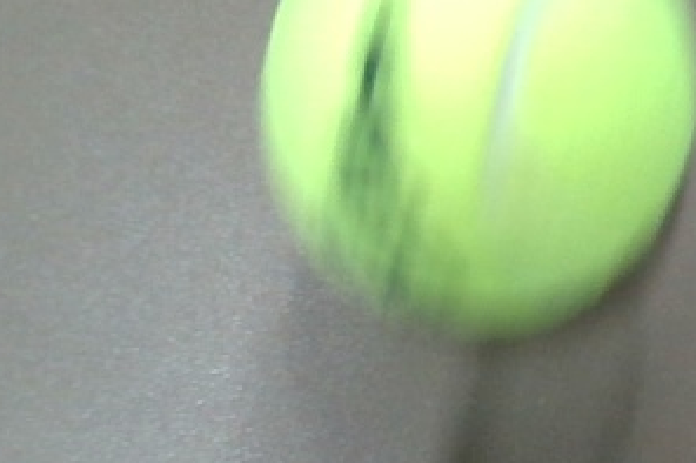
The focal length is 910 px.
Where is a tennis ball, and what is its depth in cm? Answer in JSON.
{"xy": [480, 97], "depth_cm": 13.3}
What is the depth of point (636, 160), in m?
0.147
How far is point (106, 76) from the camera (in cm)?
16.2
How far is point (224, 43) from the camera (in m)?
0.164
